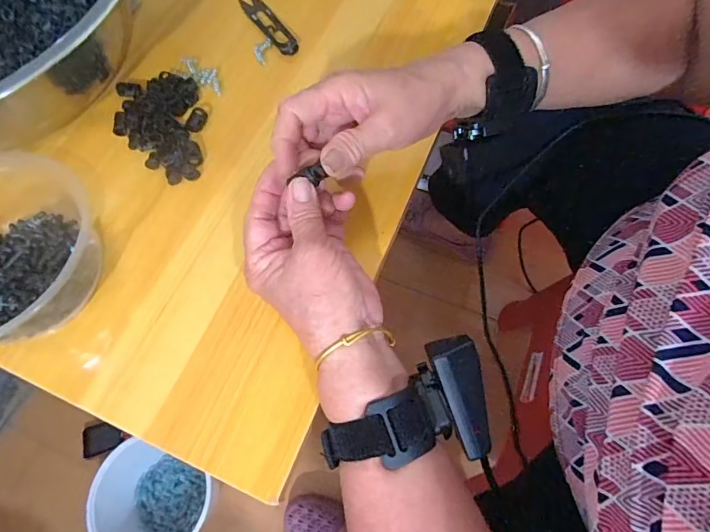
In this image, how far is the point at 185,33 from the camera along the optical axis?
0.420m

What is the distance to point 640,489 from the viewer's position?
0.193 m

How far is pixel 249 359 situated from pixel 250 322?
26 mm

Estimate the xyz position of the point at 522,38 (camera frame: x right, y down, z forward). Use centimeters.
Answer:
(11.0, -15.0, 28.2)

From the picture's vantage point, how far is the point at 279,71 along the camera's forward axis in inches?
15.67

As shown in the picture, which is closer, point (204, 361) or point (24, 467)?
point (204, 361)

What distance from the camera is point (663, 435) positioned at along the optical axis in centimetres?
19.6

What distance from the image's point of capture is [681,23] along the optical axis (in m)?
0.280

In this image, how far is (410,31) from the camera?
0.422 m

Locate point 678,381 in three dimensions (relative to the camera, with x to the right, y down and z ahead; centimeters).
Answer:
(15.0, 5.3, 20.3)

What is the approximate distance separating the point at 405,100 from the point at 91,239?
0.805ft

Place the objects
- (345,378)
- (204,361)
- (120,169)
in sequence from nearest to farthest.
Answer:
(345,378)
(204,361)
(120,169)

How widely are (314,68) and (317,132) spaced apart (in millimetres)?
136

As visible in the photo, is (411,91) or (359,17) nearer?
(411,91)

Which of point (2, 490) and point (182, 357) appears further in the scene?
point (2, 490)

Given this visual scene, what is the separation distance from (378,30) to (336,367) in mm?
342

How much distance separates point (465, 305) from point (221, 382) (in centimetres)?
62.2

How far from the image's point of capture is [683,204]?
23.9cm

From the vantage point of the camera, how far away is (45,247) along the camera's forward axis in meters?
0.316

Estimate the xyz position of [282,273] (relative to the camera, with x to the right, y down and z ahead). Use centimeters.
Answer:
(-4.3, 0.4, 25.5)

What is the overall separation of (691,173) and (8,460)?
38.48 inches

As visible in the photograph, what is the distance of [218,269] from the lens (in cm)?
31.7

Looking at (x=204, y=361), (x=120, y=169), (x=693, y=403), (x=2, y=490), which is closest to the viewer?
(x=693, y=403)
